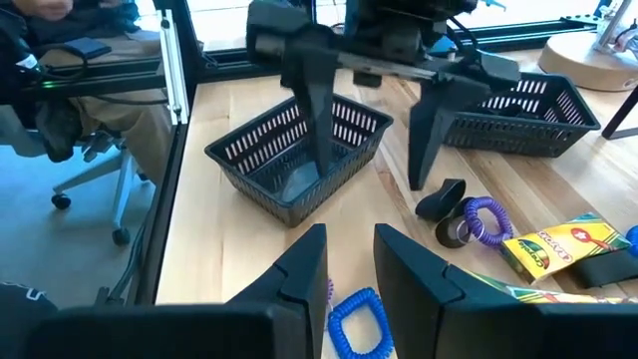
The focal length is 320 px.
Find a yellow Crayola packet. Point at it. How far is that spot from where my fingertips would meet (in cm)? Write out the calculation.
Where the fingertips would meet: at (357, 234), depth ≈ 10.9 cm
Yellow Crayola packet: at (541, 252), depth ≈ 25.5 cm
Forward = object depth - fingertip depth = 25.5 - 10.9 = 14.6 cm
Right of the fingertips ≈ 16.1 cm
Down from the fingertips ≈ 4.0 cm
Total distance = √(forward² + right² + down²) = √(14.6² + 16.1² + 4.0²) = 22.1 cm
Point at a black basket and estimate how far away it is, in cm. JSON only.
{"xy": [539, 134], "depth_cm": 33.3}
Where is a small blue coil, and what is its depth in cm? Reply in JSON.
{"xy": [364, 298], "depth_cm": 24.2}
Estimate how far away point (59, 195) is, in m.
1.380
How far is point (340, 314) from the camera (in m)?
0.233
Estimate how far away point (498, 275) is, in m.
0.262
